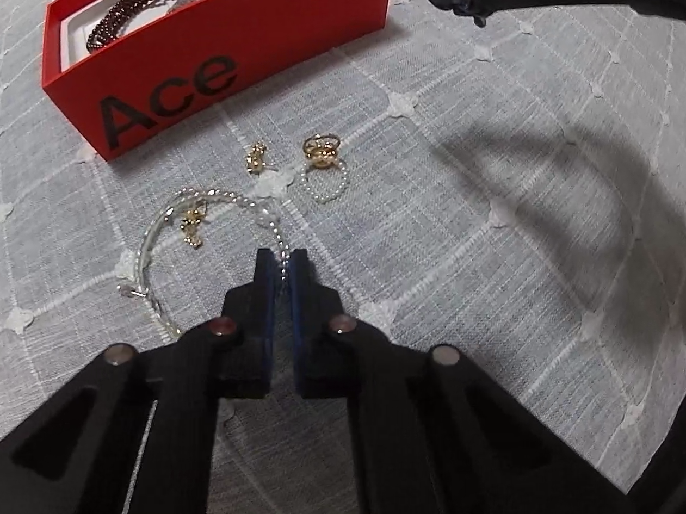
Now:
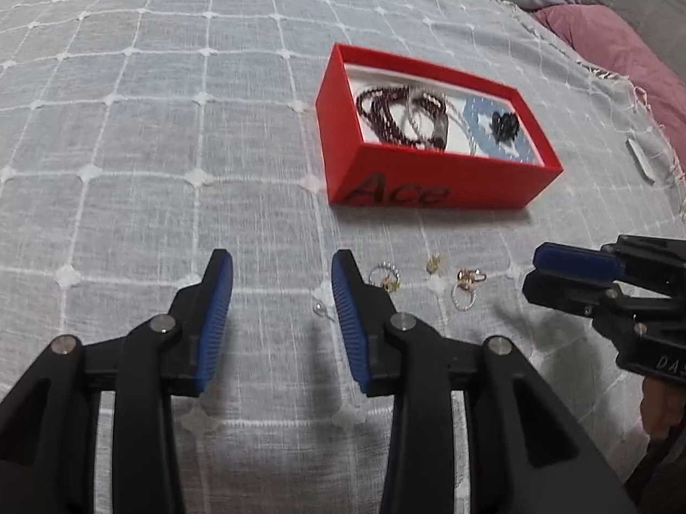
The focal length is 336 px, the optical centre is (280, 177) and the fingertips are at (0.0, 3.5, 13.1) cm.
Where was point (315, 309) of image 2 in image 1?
[120, 292]
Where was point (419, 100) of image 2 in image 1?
out of view
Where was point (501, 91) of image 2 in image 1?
out of view
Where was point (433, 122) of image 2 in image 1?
out of view
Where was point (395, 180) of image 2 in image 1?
[135, 92]
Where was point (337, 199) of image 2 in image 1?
[106, 153]
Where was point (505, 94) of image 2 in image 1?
out of view
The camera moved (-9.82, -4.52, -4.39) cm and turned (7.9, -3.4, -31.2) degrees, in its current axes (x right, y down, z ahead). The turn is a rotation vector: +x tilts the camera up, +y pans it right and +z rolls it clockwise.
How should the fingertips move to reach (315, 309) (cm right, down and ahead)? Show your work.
Match in image 1: (120, 292)
Lens distortion: too large to triangulate
Depth ~ 16.6 cm
Right of the camera ~ 1.8 cm
Down from the camera ~ 7.0 cm
From the fingertips = (right, down, depth) - fingertips = (1.8, 7.0, 16.6) - (0.0, 3.5, 13.1) = (1.8, 3.5, 3.5) cm
Between the fingers? no
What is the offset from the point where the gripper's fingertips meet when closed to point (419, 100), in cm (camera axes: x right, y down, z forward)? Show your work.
Match in image 1: out of view, so can't triangulate
Depth ~ 21.9 cm
Right of the camera ~ 9.9 cm
Down from the camera ~ -5.4 cm
From the fingertips = (right, down, depth) - fingertips = (9.9, -5.4, 21.9) - (0.0, 3.5, 13.1) = (9.9, -8.9, 8.8) cm
Between the fingers? no
